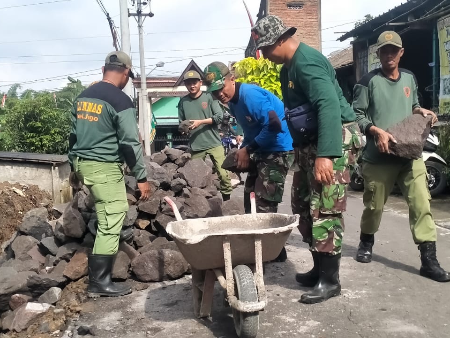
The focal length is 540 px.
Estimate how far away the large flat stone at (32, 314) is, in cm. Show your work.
Edges: (11, 329), (44, 303)
True size: about 29.8 cm
Size in the image = sqrt((44 - 11)^2 + (329 - 303)^2) = 42 px
Distance from the camera = focal length * true size / size in the image = 540 * 29.8 / 42 = 383.1 cm
